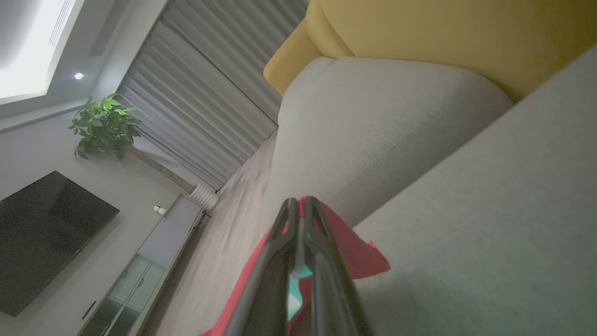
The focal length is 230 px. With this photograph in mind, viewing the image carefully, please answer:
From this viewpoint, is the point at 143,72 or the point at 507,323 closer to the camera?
the point at 507,323

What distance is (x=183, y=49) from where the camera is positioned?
3.09 meters

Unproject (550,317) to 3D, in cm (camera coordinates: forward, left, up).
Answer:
(10.3, -12.1, -6.3)

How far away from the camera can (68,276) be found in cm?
183.5

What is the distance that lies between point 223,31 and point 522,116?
3707 mm

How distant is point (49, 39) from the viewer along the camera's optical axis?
2.04 metres

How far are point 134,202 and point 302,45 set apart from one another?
8.696 ft

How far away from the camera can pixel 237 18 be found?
299.3 centimetres

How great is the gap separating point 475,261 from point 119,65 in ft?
13.85

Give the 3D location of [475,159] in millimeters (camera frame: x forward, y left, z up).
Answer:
(199, -155, 24)

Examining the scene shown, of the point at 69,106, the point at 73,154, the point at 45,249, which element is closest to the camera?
the point at 45,249

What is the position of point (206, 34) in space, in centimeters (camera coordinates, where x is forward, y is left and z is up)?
(303.9, 124.0, 204.7)

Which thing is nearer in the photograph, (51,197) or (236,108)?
(51,197)

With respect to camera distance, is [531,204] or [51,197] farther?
[51,197]

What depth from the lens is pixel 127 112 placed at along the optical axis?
2973mm

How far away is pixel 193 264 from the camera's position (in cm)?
226.3

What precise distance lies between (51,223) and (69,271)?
18.49 inches

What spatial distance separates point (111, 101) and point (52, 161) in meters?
1.01

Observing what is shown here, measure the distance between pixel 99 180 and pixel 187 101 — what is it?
5.206ft

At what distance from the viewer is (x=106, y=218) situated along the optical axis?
2.32 metres

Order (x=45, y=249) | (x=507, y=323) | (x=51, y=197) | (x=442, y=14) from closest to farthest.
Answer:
(x=507, y=323)
(x=442, y=14)
(x=45, y=249)
(x=51, y=197)

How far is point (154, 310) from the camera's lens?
218.6 centimetres

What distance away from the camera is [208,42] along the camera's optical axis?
3085mm
